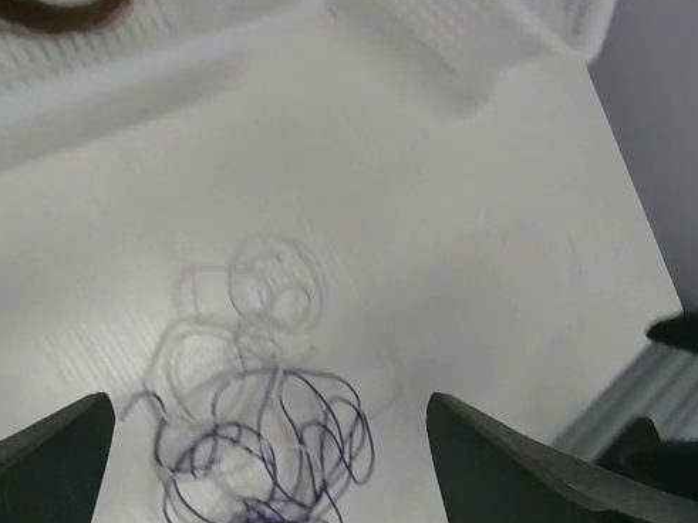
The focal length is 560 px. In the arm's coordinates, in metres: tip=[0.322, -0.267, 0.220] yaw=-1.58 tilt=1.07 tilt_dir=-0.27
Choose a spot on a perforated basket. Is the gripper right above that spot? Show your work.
Perforated basket: at (3, 77)
Where the gripper would land: (120, 408)
Error right in the image ≈ -0.077 m
Error up in the image ≈ 0.188 m
Image right, in the arm's axes = (cos(yaw), sin(yaw)) = (cos(-1.58), sin(-1.58)) = (-0.009, -1.000)
Image up, in the arm's axes = (-sin(yaw), cos(yaw)) = (1.000, -0.009)
Move = error right × image right + error up × image up = -0.077 × (-0.009, -1.000) + 0.188 × (1.000, -0.009) = (0.189, 0.075) m
Target = tip + move = (0.322, -0.267) + (0.189, 0.075) = (0.511, -0.192) m
Length of the move = √(0.189² + 0.075²) = 0.203 m
Lined up (within 0.02 m)? 0.203 ≥ 0.02, so no
